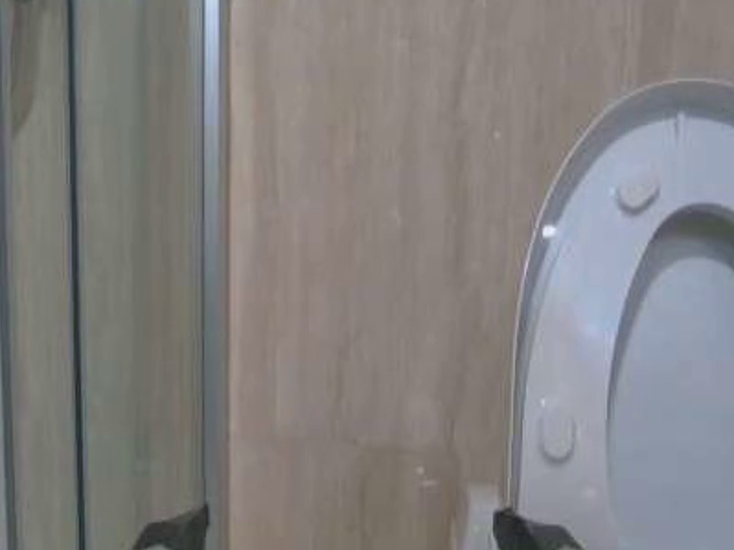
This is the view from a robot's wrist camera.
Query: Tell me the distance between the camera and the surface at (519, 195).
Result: Approx. 94.7 cm
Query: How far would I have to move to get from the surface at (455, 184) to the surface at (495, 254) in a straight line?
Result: Approx. 10.4 cm
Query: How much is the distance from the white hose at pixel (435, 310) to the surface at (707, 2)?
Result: I can't see the white hose here.
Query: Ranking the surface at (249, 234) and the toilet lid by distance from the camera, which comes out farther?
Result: The surface at (249, 234)
